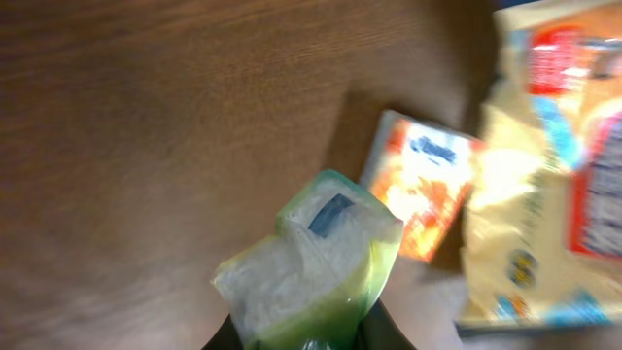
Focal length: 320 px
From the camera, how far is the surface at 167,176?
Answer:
0.190 m.
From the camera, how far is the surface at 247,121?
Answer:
0.182 m.
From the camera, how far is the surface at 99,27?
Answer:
0.161 m.
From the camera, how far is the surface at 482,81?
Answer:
0.182 m.
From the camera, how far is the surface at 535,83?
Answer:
0.160 m.
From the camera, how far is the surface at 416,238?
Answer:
0.184 m.
